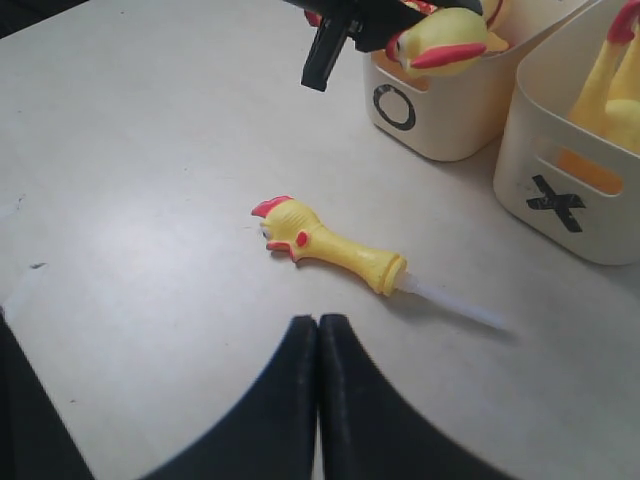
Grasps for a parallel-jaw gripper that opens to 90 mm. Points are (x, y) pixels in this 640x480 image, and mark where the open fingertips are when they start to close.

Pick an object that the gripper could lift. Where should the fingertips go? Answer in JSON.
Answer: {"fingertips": [[321, 277], [350, 234]]}

